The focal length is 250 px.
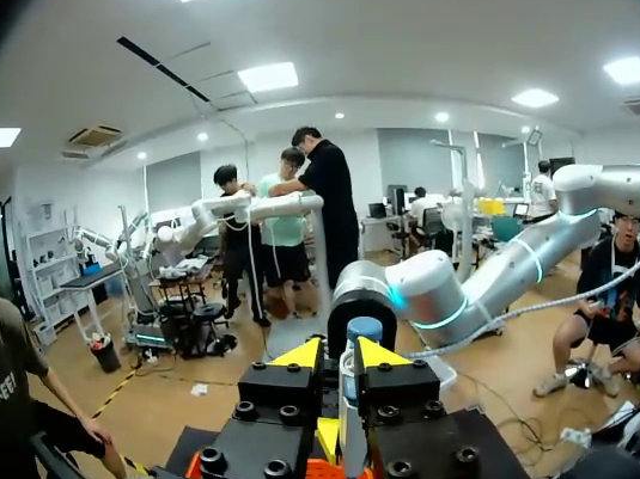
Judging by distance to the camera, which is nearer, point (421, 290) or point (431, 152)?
point (421, 290)

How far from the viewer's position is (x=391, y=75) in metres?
2.52

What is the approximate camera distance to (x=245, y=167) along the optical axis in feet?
15.70

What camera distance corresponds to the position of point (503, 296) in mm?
338

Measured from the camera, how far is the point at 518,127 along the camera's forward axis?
371.5cm

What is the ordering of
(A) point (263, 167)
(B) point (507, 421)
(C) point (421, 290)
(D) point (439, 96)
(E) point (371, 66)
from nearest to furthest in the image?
(C) point (421, 290) < (B) point (507, 421) < (E) point (371, 66) < (D) point (439, 96) < (A) point (263, 167)

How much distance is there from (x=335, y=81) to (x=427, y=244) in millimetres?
3011

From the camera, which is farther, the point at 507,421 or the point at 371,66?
the point at 371,66

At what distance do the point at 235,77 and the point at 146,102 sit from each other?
1116 millimetres

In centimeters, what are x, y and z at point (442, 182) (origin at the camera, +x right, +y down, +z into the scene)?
(264.7, -127.3, 500.0)

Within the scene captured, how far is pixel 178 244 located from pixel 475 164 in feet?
19.23

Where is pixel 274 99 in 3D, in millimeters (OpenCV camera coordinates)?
(-651, -1927, 3087)

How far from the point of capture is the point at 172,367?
1719 mm

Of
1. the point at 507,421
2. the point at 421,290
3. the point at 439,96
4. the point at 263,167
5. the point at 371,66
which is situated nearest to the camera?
the point at 421,290

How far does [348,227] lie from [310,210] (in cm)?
30.0

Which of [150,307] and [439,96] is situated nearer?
[150,307]

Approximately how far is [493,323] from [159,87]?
10.171 feet

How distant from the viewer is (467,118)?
3.75m

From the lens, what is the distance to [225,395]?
144.4 centimetres

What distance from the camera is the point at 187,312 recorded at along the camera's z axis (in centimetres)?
201.4

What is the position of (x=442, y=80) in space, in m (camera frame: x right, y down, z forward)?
(1.516, -2.057, 2.503)

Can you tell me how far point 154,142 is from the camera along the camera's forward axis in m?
3.42

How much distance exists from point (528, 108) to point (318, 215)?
434.0cm
